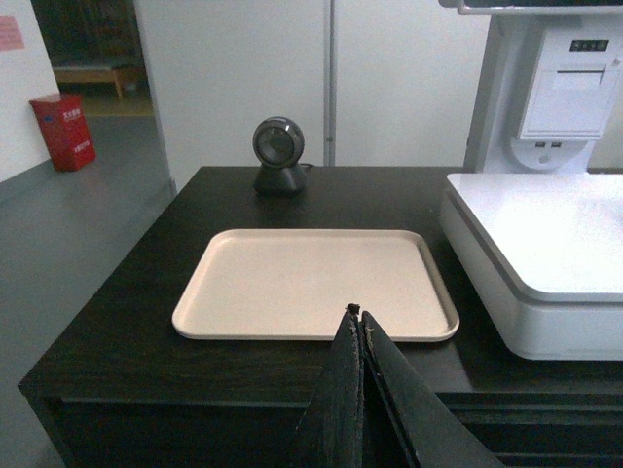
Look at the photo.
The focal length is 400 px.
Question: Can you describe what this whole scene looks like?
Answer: A dark table stands in front of pale panels, with a shallow beige tray lying empty on it and a small round dark device on a stand behind. A large white machine sits on the right side, and a red box is on the grey floor to the left. The tips of a dark gripper reach in from the bottom edge.

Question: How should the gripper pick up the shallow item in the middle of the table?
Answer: Grip it gently by its raised rim and keep it level as you lift.

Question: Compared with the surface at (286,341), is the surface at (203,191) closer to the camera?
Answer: No

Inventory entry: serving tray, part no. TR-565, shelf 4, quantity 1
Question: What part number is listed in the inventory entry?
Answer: TR-565

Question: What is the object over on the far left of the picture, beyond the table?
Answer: It is a red box sitting on the floor.

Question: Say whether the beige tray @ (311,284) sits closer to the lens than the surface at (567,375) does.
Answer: No

